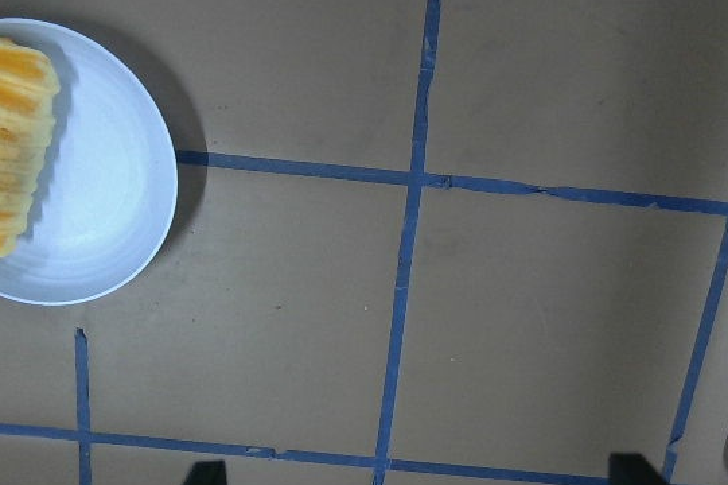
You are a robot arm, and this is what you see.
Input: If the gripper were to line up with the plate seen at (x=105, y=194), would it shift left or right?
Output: left
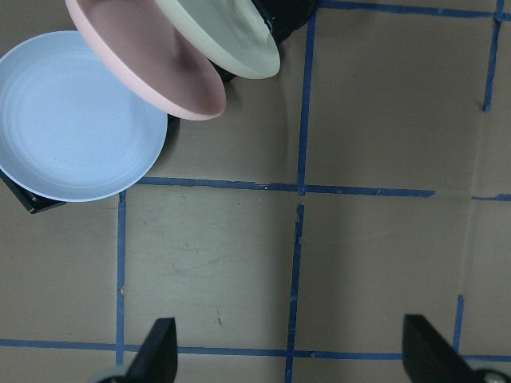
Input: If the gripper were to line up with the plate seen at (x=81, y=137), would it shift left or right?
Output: left
